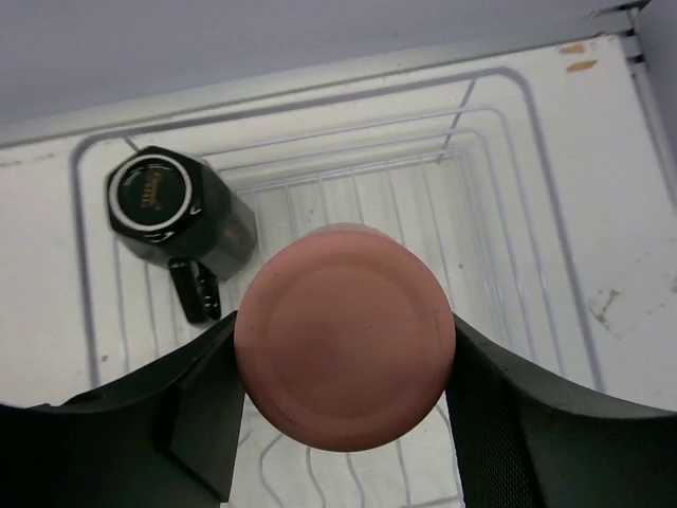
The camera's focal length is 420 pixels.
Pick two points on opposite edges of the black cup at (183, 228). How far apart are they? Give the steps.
Actual size: about 6.9 cm
Edges: (146, 260), (230, 190)
Size in the image = sqrt((230 - 146)^2 + (260 - 190)^2) = 109 px
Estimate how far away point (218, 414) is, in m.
0.100
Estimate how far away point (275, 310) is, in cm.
11.2
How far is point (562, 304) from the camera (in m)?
0.371
